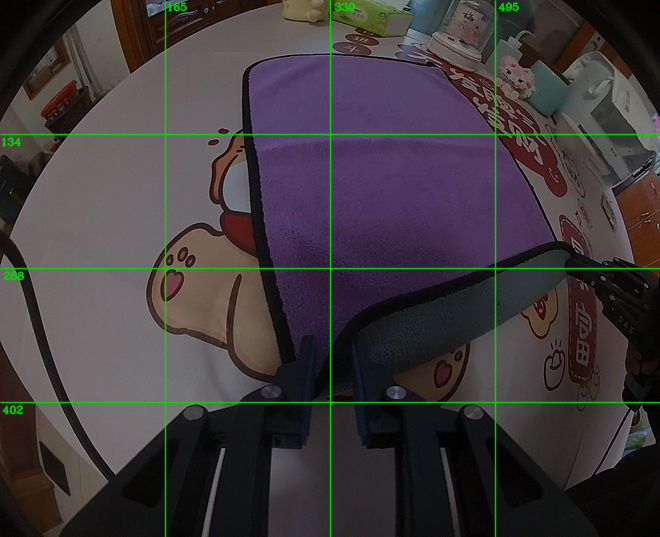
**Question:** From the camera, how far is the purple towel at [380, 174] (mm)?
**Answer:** 171mm

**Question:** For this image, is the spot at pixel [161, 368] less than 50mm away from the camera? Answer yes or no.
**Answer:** no

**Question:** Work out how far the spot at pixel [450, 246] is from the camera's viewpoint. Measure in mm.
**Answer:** 162mm

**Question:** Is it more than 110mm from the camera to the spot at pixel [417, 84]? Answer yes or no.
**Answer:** yes

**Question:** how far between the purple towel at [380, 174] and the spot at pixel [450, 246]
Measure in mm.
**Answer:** 72mm

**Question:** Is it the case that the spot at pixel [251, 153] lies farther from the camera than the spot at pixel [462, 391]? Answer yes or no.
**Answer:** yes

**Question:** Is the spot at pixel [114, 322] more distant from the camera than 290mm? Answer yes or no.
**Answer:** no

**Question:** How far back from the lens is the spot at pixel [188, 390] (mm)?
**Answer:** 117mm

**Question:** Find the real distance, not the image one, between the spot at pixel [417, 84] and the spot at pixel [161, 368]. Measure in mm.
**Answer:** 374mm

